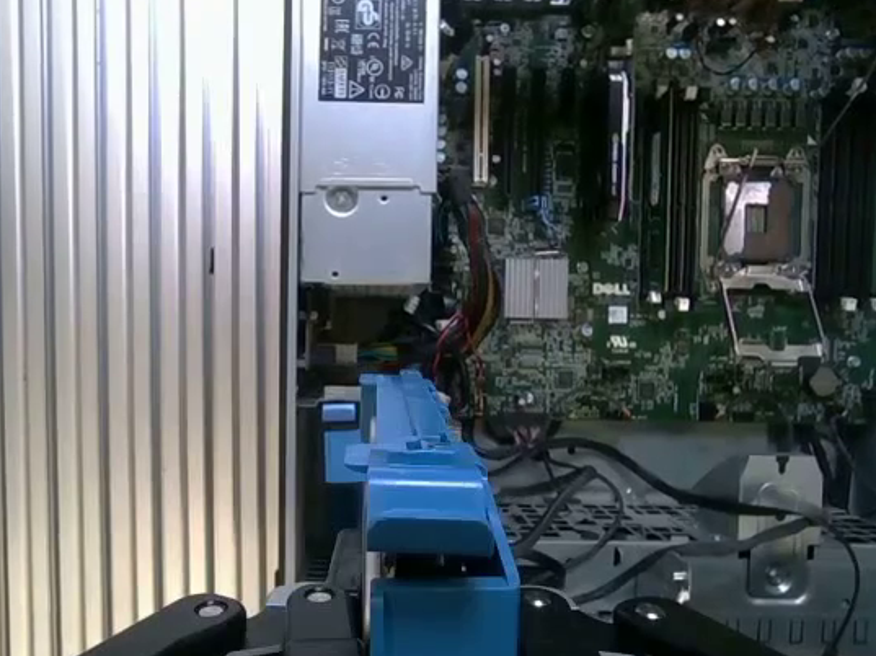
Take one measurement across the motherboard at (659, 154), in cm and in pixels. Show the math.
Real span ≈ 27.8 cm
Opposite edges: (659, 12), (659, 418)
Apparent span = 418 - 12 = 406 px
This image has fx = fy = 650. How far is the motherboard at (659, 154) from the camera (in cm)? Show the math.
Distance = focal length * real span / apparent span = 650 * 27.8 / 406 = 44.5 cm
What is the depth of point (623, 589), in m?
0.376
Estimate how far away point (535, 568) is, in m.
0.378
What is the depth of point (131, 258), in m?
0.475
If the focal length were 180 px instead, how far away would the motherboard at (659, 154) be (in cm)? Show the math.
Distance = focal length * real span / apparent span = 180 * 27.8 / 406 = 12.3 cm
